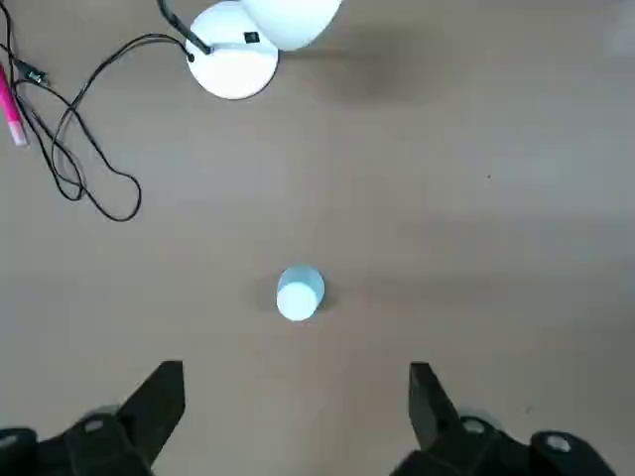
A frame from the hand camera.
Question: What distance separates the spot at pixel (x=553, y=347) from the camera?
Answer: 0.634 metres

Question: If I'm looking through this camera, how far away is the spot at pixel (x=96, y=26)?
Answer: 0.588 metres

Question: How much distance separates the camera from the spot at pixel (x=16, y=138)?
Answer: 0.601 metres

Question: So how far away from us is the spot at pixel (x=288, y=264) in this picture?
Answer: 0.628 metres

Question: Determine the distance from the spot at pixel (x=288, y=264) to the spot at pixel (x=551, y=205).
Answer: 0.429 metres

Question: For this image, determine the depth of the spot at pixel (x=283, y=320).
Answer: 0.641 metres

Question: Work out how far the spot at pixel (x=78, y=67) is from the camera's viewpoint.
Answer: 0.597 metres

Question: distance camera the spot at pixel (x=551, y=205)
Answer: 0.605 metres

